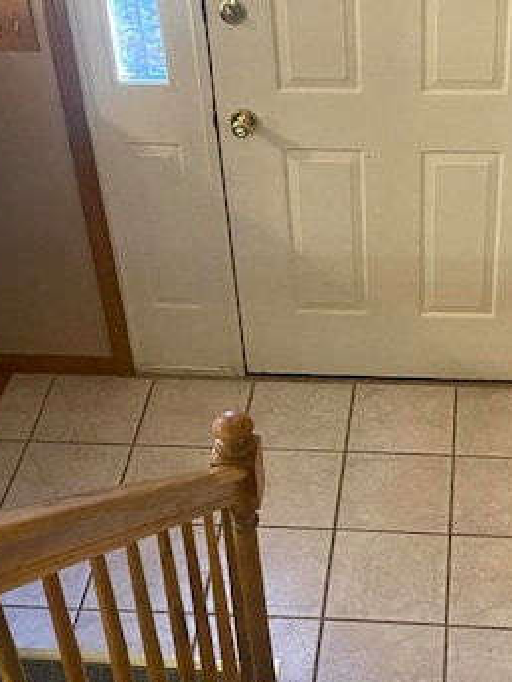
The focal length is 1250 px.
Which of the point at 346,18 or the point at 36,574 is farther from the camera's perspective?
the point at 346,18

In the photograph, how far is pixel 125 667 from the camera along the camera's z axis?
1401mm

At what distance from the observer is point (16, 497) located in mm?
3457

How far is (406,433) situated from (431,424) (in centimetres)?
9

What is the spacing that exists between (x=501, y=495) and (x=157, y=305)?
1139 mm

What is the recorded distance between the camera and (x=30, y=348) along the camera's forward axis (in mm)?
3834

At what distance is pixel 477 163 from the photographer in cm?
327

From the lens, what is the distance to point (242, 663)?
90.0 inches

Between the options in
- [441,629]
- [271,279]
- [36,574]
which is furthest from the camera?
[271,279]

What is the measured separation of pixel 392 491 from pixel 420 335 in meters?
0.51

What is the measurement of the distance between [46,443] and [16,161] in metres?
0.79

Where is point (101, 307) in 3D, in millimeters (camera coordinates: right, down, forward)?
(-447, -94, 3702)

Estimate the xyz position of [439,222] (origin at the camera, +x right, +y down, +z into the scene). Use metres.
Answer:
(0.50, -0.32, 3.39)

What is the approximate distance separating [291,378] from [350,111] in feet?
2.90

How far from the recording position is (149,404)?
3714 millimetres

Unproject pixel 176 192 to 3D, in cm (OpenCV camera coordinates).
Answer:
(-21, -40, 344)

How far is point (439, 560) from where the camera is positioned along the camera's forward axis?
315cm

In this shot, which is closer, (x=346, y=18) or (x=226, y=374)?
(x=346, y=18)

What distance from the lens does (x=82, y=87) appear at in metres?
3.30

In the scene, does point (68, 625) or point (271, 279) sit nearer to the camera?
point (68, 625)

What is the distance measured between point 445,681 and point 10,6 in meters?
1.96

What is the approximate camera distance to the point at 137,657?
282 cm

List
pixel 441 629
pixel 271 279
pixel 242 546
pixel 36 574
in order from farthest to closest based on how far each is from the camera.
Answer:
pixel 271 279
pixel 441 629
pixel 242 546
pixel 36 574
